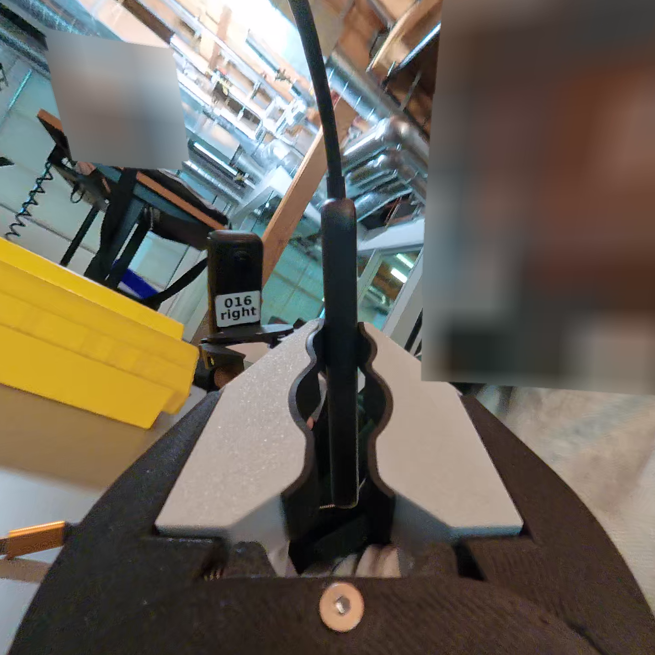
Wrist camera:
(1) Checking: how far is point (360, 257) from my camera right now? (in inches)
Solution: 199.0
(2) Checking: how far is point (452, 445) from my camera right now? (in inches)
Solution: 3.0
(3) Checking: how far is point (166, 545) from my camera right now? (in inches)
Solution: 2.4
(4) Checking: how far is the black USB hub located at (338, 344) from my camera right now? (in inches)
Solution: 5.0
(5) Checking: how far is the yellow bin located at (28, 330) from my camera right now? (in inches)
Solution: 13.3
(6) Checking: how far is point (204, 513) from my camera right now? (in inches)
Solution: 2.6
